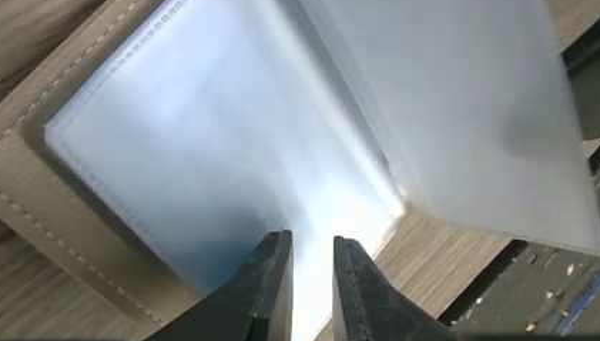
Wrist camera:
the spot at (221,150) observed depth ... 13.7 cm
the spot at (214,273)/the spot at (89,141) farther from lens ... The spot at (214,273)
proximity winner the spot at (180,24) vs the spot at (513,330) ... The spot at (180,24)
